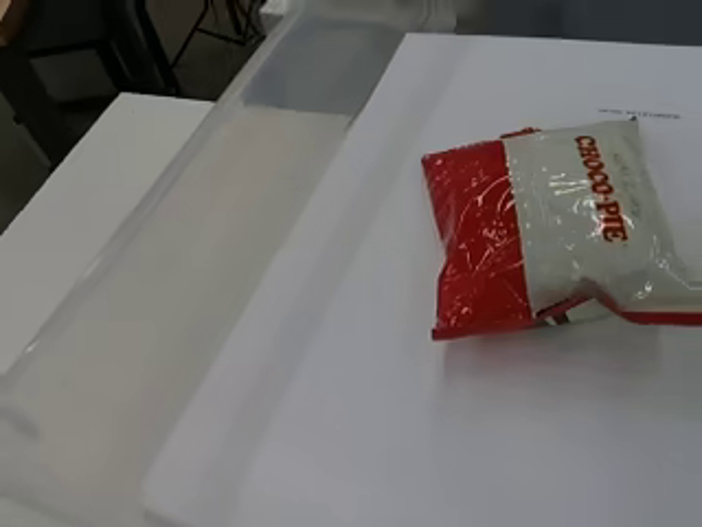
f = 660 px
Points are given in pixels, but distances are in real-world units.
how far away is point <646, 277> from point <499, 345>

Approximately 5.3 cm.

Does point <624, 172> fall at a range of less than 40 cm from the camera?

yes

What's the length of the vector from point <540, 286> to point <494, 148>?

Roughly 6.8 cm.

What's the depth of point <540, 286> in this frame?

Close to 22.3 cm.

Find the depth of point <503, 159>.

25.8 cm or so.

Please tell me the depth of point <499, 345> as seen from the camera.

It's about 23.8 cm away.

